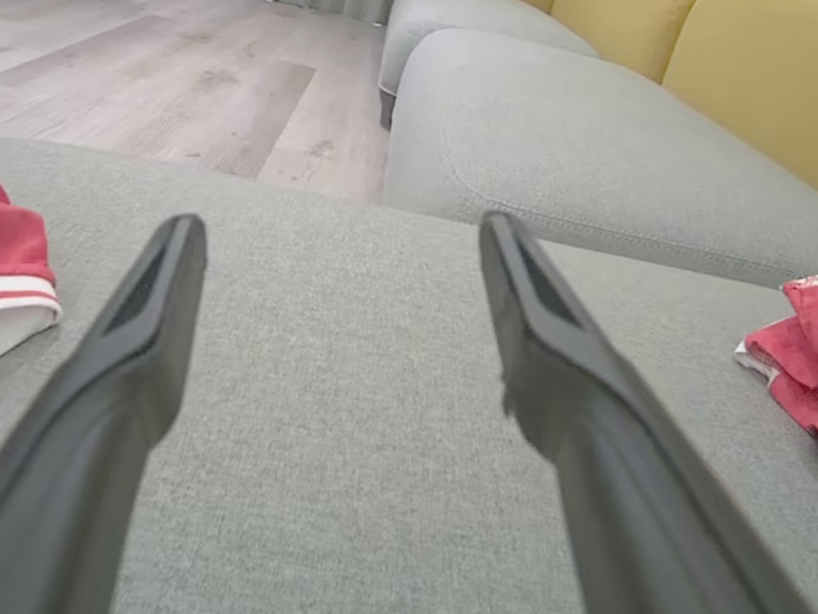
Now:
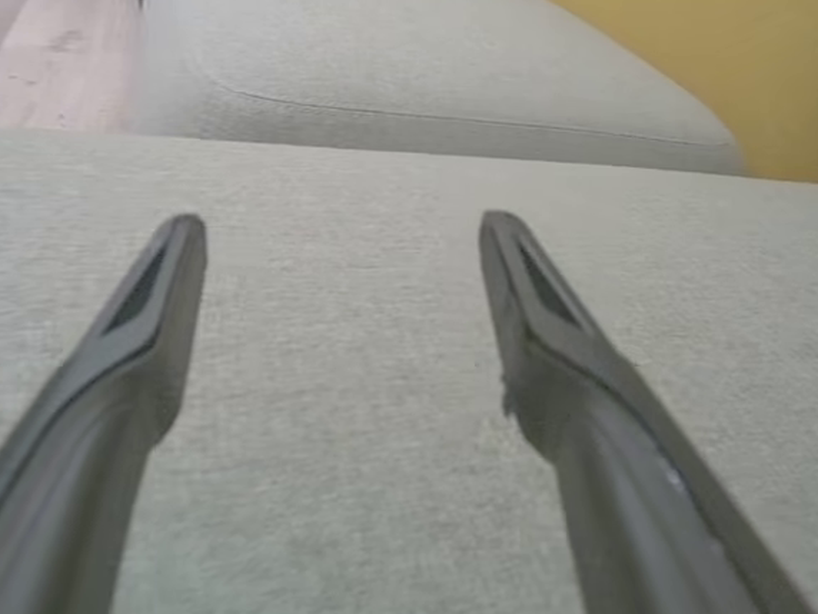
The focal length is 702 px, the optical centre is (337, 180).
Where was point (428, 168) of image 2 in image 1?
[635, 263]
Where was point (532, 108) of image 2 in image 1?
[732, 243]
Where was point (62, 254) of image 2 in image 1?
[410, 265]
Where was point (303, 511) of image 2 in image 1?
hidden
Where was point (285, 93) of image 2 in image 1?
[524, 204]
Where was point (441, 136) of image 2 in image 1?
[648, 254]
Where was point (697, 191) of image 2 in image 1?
out of view
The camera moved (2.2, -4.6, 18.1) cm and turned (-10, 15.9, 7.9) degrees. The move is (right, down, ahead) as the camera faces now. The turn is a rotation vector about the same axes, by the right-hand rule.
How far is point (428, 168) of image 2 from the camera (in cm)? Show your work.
In image 1: (635, 263)
Lens distortion: small
Corrected for the turn = (635, 263) rotated by (10, -15.9, -7.9) degrees = (424, 112)
Parallax in y = 112 - 168 = -56 px
Pixels from centre = 112 - 180 = -68 px
Depth = (focal length * move down - pixels from centre * move ahead) / parallax = (702 * (-4.6) - (-68) * 18.1) / (-56) = (-3229.2 - (-1230.8)) / (-56) = -1998.4 / (-56) = 35.7 cm
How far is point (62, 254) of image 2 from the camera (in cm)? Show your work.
In image 1: (410, 265)
Lens distortion: small
Corrected for the turn = (410, 265) rotated by (10, -15.9, -7.9) degrees = (216, 145)
Parallax in x = 216 - 62 = 154 px
Pixels from centre = 216 - 337 = -121 px
Depth = (focal length * move right - pixels from centre * move ahead) / parallax = (702 * 2.2 - (-121) * 18.1) / 154 = (1544.4 - (-2190.1)) / 154 = 3734.5 / 154 = 24.2 cm
